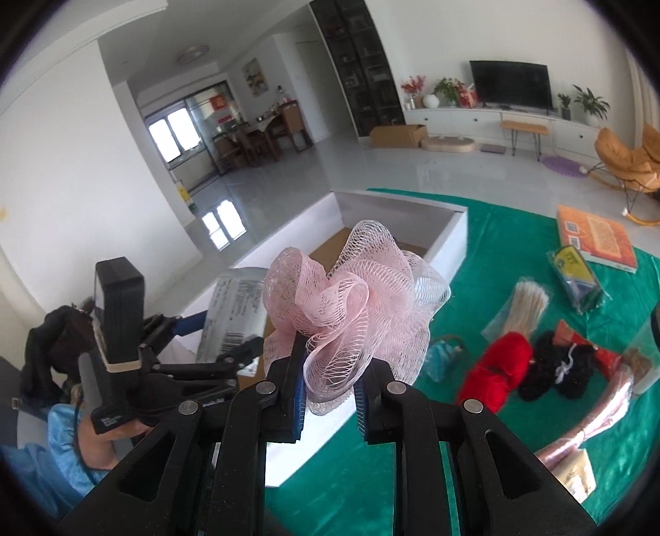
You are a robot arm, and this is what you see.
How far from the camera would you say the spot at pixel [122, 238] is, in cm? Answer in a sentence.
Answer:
The range from the camera to the spot at pixel [122, 238] is 138.7 centimetres.
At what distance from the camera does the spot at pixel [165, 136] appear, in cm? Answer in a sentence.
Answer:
The camera sees the spot at pixel [165, 136] at a depth of 380.0 centimetres.
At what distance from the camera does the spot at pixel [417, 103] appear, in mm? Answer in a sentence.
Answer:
The spot at pixel [417, 103] is at a depth of 2406 millimetres.
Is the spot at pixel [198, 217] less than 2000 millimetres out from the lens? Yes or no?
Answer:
no
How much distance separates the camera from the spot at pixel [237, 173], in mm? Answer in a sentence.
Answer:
The spot at pixel [237, 173] is at a depth of 4316 millimetres.
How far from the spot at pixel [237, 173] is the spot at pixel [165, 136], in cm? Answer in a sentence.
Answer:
The straight-line distance between the spot at pixel [165, 136] and the spot at pixel [237, 173] is 185.7 centimetres.
